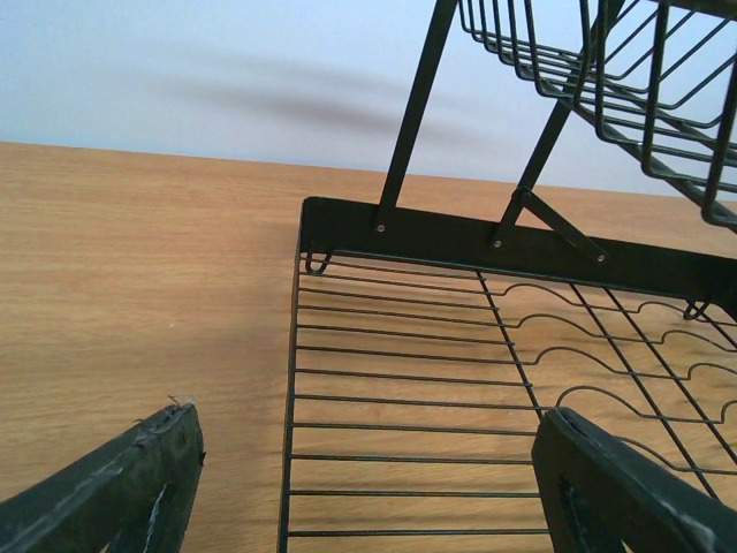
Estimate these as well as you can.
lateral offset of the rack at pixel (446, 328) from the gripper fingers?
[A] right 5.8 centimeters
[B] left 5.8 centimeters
[A]
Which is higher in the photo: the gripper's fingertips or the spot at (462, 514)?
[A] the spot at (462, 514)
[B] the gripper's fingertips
[B]
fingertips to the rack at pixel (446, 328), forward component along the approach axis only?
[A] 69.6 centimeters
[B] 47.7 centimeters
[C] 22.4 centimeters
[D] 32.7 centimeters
[C]
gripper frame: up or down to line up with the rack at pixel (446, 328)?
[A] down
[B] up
[A]
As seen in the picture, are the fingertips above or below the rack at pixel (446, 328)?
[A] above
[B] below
[B]
